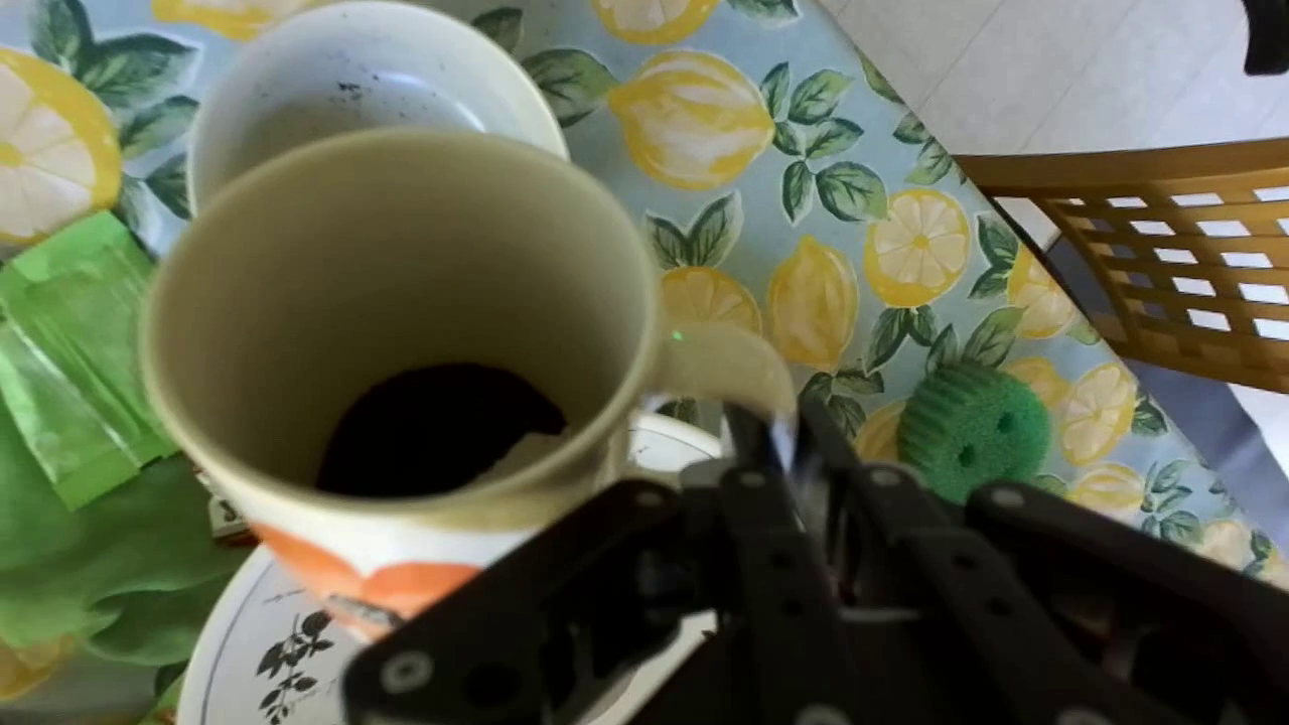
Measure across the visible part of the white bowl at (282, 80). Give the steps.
Physical span ≈ 11.7 cm
Edge pixels: (195, 118), (521, 69)
Span in pixels = √((521 - 195)² + (118 - 69)²) = 330 px
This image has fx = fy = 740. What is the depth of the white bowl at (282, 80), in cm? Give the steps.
Distance from the camera = focal length · physical span / span in pixels = 740 · 11.7 / 330 = 26.2 cm
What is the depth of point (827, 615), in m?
0.087
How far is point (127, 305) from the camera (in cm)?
31.9
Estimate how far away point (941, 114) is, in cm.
134.1
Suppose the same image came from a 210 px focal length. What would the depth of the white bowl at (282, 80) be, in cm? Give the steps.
Distance from the camera = focal length · physical span / span in pixels = 210 · 11.7 / 330 = 7.4 cm
